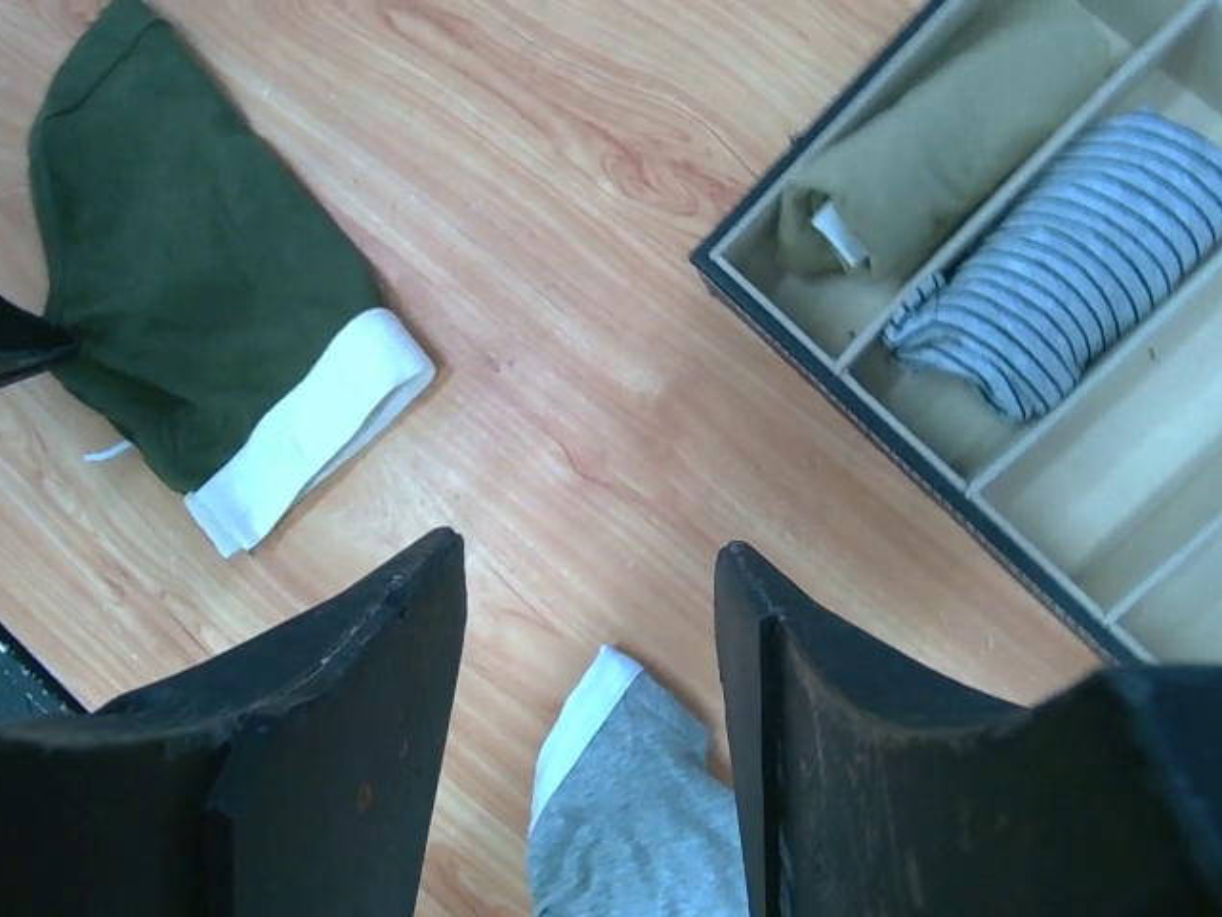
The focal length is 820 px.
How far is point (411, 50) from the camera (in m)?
0.363
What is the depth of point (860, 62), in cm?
32.1
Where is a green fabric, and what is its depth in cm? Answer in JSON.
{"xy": [209, 272], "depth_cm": 37.6}
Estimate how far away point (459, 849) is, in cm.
35.7
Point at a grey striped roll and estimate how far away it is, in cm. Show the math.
Location: (1137, 199)
Endpoints: (956, 375), (1200, 136)
Apparent size = √((1200 - 956)² + (375 - 136)²) = 342 px
Actual size ≈ 10.4 cm
Depth = focal length × actual size / apparent size = 820 × 10.4 / 342 = 24.9 cm
